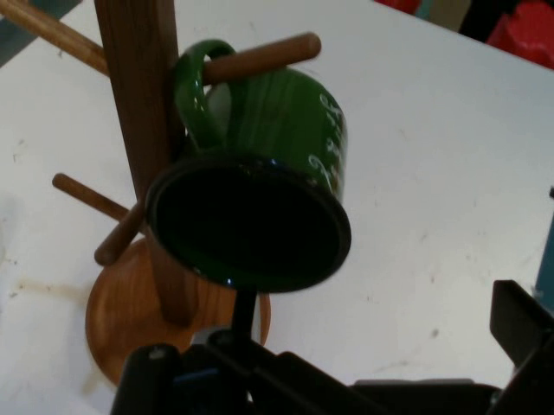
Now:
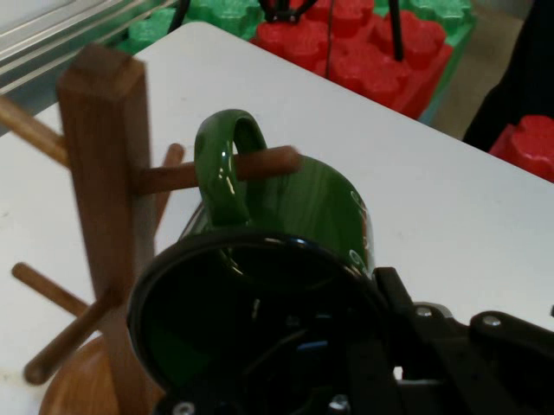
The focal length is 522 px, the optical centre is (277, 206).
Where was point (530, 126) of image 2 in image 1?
[525, 14]
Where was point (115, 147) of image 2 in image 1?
[151, 48]
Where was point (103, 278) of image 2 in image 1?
[143, 180]
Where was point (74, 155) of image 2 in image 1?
[112, 59]
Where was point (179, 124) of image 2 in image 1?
hidden
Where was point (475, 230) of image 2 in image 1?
[475, 121]
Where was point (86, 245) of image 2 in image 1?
[127, 148]
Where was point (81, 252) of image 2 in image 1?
[99, 172]
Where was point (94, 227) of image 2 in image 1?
[134, 130]
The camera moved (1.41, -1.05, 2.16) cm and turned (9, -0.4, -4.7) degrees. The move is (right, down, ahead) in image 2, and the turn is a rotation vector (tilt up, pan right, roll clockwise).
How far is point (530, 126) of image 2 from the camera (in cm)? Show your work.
Match in image 1: (525, 14)
Lens distortion: small
With the camera's turn undone = (525, 14) rotated by (-9, 0.4, 4.7) degrees = (530, 122)
Parallax in y = 122 − 126 = -4 px, too small to triangulate
Depth ≈ 83.1 cm
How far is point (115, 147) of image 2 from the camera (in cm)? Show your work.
Match in image 1: (151, 48)
Lens distortion: small
With the camera's turn undone = (151, 48) rotated by (-9, 0.4, 4.7) degrees = (169, 125)
Parallax in x = 169 − 115 = 54 px
Pixels from centre = 169 − 277 = -108 px
Depth = (focal length × move right − pixels from centre × move ahead) / parallax = (522 × 1.41 − (-108) × 2.16) / 54 = (736.02 − (-233.28)) / 54 = 969.3 / 54 = 17.9 cm
